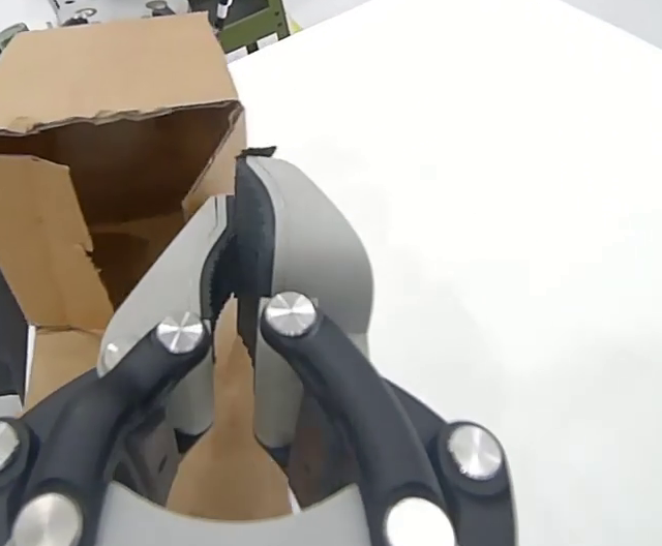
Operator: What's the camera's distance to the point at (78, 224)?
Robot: It's about 13.5 cm away.
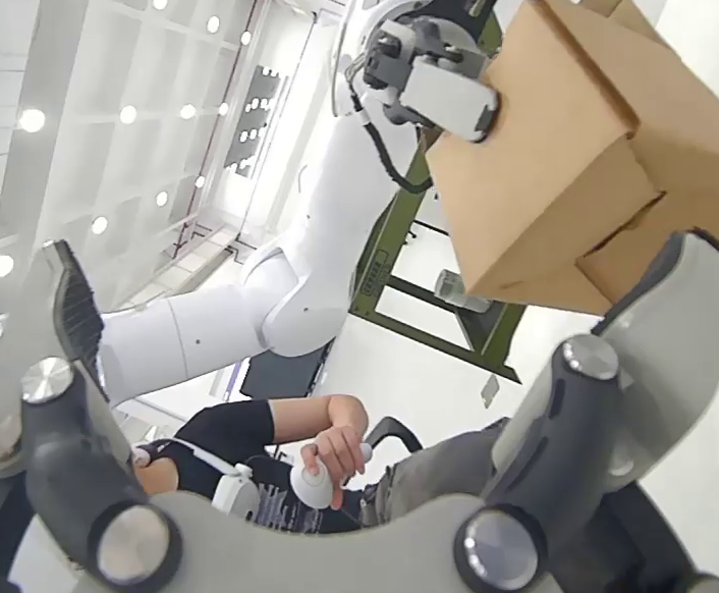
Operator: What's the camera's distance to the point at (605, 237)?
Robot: It's about 16.0 cm away.
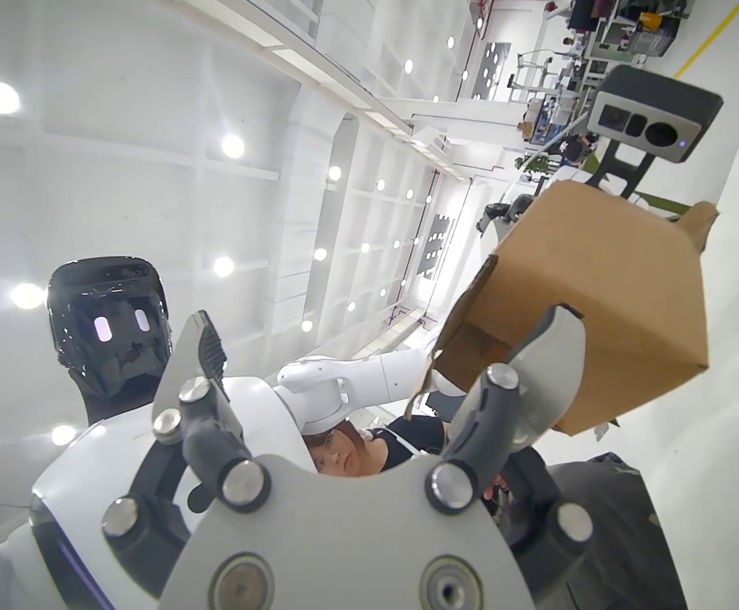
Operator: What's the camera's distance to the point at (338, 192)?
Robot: It's about 501.1 cm away.
